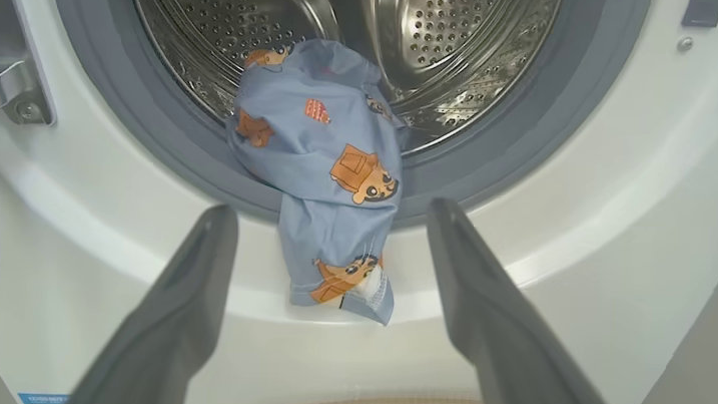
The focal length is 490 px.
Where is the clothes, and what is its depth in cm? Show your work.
Position in the image: (318, 144)
Endpoints: (258, 180), (401, 182)
Apparent size = √((401 − 258)² + (182 − 180)²) = 143 px
True size ≈ 10.0 cm
Depth = focal length × true size / apparent size = 490 × 10.0 / 143 = 34.3 cm
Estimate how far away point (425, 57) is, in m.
0.69
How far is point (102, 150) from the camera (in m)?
0.31
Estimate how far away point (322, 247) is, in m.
0.32
